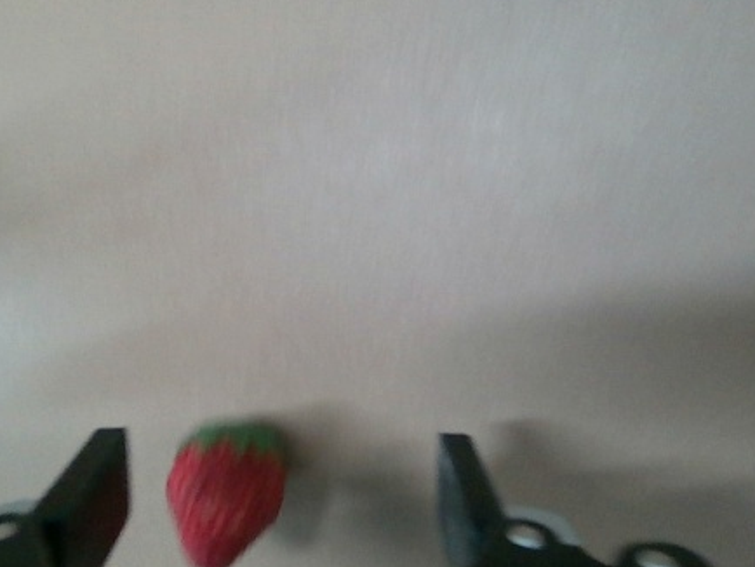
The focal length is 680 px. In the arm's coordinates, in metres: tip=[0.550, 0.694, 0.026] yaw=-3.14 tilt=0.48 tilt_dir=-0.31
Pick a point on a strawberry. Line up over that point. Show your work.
Strawberry: at (225, 489)
Where the gripper would land: (346, 421)
Gap right in the image ≈ -0.025 m
Gap up in the image ≈ -0.015 m
Image right, in the arm's axes = (cos(yaw), sin(yaw)) = (cos(-3.14), sin(-3.14)) = (-1.000, -0.002)
Image up, in the arm's axes = (-sin(yaw), cos(yaw)) = (0.002, -1.000)
Move = gap right * image right + gap up * image up = -0.025 * (-1.000, -0.002) + (-0.015) * (0.002, -1.000) = (0.025, 0.015) m
Goal = tip + move = (0.550, 0.694) + (0.025, 0.015) = (0.575, 0.709) m
Length of the move = sqrt(0.025^2 + 0.015^2) = 0.029 m
Lined up before moving (within 0.02 m)? 0.029 >= 0.02, so no
